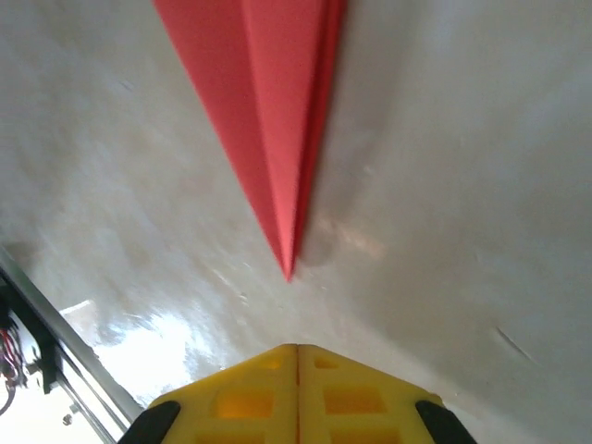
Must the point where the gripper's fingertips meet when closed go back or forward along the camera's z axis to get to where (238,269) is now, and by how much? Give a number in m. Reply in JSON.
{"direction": "forward", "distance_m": 0.038}

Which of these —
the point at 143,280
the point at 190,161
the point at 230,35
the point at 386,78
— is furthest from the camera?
the point at 143,280

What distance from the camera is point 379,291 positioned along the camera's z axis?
10.0 centimetres

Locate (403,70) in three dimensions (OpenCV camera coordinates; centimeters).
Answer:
(2.4, -3.5, 8.2)

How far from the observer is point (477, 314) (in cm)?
8.6

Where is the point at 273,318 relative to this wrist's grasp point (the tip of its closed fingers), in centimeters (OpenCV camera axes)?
(-0.9, -0.3, 3.4)

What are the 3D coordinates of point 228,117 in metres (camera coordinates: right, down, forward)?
(-0.021, -0.034, 0.114)

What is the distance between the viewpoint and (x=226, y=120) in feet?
0.377

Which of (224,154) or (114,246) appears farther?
(114,246)

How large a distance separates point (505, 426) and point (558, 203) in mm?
57

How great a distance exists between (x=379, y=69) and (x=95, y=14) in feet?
0.413

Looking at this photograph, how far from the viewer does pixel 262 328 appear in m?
0.131

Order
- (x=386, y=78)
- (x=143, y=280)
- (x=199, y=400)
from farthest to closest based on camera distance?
(x=143, y=280) → (x=386, y=78) → (x=199, y=400)

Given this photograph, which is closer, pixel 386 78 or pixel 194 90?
pixel 386 78

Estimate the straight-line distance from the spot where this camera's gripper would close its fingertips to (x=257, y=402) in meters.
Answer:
0.023

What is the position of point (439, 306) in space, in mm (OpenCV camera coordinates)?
(36, 20, 91)

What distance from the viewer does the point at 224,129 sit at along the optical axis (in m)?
0.116

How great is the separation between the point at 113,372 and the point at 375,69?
0.751ft

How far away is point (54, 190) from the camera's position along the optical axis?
208 millimetres

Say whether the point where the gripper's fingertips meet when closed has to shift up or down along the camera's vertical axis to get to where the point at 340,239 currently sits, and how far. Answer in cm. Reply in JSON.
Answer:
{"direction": "up", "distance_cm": 3.2}

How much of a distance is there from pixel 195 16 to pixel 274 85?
0.038m

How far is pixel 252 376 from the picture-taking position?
0.073 meters

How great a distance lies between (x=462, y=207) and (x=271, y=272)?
64mm

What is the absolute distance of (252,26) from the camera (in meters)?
0.101

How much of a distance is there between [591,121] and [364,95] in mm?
46

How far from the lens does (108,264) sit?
19.1 centimetres

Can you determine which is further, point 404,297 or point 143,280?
point 143,280
